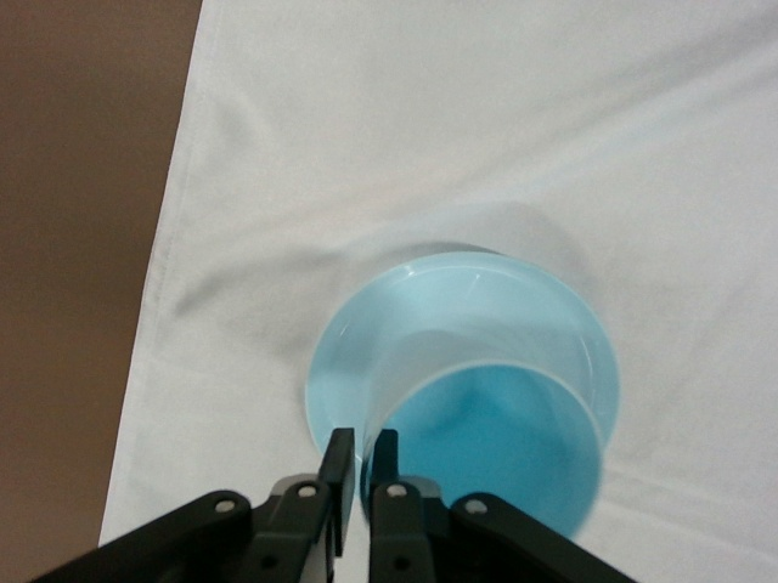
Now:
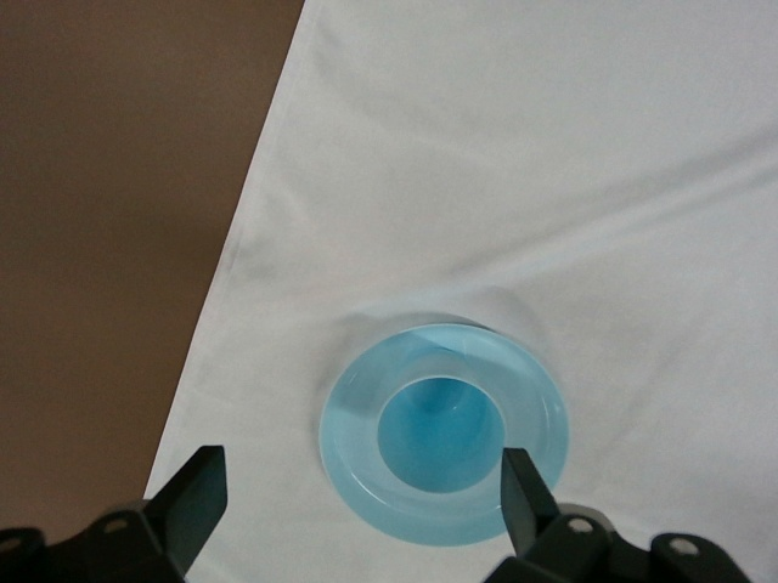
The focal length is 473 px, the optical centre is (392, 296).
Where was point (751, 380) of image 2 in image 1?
out of view
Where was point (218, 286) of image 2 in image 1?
[167, 225]
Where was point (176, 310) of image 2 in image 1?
[120, 260]
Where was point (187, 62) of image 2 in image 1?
out of view
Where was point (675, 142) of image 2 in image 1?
out of view
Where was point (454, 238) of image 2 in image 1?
[459, 141]
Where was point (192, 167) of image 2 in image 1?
[118, 70]
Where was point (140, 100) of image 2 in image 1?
out of view
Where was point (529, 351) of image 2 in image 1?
[563, 284]
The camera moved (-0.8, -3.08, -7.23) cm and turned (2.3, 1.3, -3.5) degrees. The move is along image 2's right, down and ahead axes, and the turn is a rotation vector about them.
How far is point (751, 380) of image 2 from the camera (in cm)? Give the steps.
Same point in image 1: out of view, so can't triangulate
Depth by eye ≈ 34.8 cm
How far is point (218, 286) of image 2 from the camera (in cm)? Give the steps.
Same point in image 1: (167, 225)
Lens distortion: small
Without the rotation = (167, 225) rotated by (-2.3, -1.3, 3.5) degrees = (159, 230)
Parallax in x = 159 − 218 = -59 px
Pixels from centre = 159 − 392 = -233 px
Depth = (focal length × move right − pixels from centre × move ahead) / parallax = (473 × (-0.8) − (-233) × (-7.23)) / (-59) = (-378.4 − 1684.59) / (-59) = -2062.99 / (-59) = 35.0 cm
